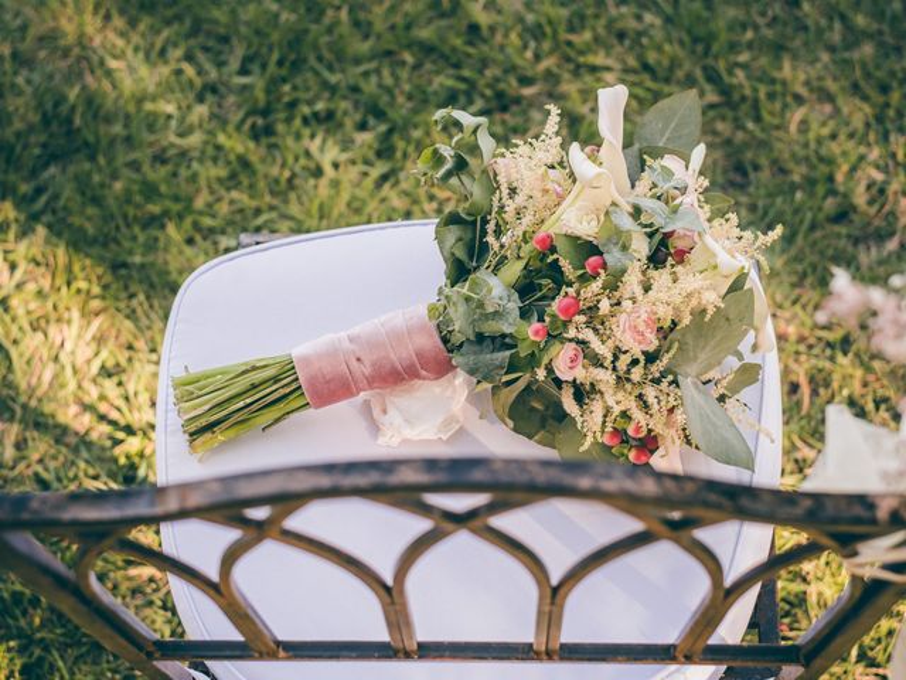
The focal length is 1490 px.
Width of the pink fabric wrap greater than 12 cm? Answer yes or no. no
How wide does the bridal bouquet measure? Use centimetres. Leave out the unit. 23.7
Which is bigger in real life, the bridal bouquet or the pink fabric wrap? bridal bouquet
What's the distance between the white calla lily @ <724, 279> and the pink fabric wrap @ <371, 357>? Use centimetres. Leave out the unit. 25.4
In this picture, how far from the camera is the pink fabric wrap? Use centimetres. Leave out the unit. 105.7
